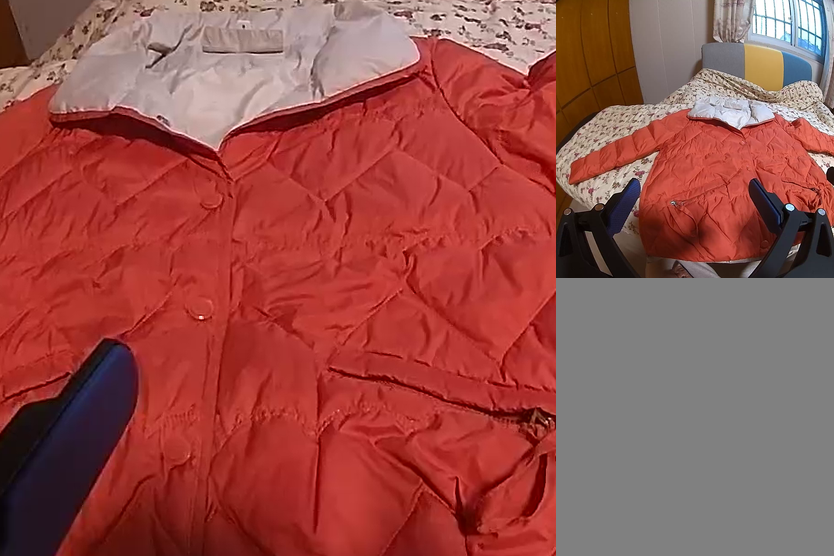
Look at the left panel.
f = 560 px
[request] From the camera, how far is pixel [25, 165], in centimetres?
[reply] 45.0 cm
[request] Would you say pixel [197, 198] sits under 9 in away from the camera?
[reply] no
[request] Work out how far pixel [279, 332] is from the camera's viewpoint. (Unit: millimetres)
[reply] 323 mm
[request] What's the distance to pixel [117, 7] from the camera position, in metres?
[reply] 0.801 m
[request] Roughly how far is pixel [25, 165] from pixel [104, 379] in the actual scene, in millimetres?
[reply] 409 mm
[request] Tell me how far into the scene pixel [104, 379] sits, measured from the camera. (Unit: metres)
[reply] 0.105 m
